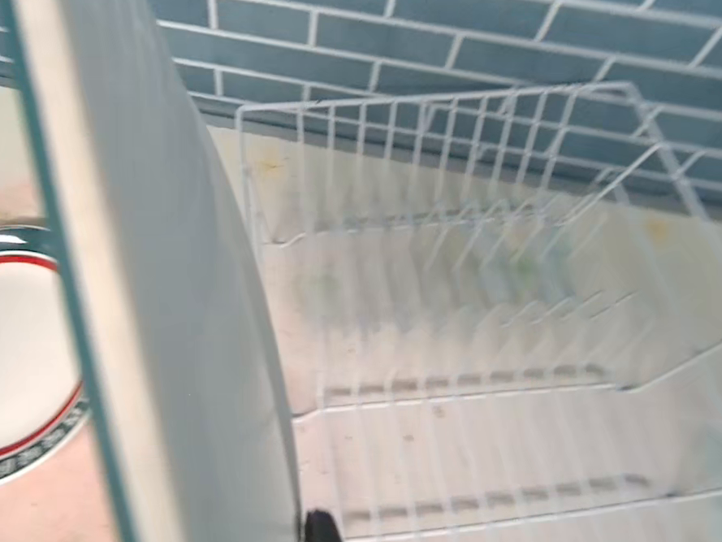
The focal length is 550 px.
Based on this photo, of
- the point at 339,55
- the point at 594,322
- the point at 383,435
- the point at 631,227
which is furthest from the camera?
the point at 631,227

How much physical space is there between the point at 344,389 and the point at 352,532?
0.315 feet

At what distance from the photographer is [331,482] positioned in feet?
1.385

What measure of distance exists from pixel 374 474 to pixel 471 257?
0.680 feet

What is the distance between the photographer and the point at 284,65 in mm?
512

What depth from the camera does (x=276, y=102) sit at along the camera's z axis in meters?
0.554

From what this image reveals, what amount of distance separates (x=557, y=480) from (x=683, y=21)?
13.58 inches

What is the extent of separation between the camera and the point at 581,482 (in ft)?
1.521

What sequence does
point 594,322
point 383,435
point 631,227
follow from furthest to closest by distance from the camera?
point 631,227 > point 594,322 > point 383,435

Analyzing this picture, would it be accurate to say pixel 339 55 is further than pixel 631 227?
No

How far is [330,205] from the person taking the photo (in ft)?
1.755

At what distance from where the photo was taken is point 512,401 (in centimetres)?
48.1

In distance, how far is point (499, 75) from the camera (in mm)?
512

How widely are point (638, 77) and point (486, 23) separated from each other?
14.5cm

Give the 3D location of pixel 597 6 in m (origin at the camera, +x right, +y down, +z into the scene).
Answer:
(0.180, -0.196, 0.451)

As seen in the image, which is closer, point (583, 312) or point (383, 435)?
point (383, 435)

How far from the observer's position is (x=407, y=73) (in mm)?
512

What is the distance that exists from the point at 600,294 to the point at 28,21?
1.833 ft

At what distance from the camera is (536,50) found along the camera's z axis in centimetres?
48.9

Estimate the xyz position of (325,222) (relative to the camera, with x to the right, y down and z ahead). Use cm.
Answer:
(-3.7, -4.4, 52.5)

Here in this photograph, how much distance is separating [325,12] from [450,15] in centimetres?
10.4

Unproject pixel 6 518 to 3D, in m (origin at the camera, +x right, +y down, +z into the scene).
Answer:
(-0.253, 0.164, 0.368)
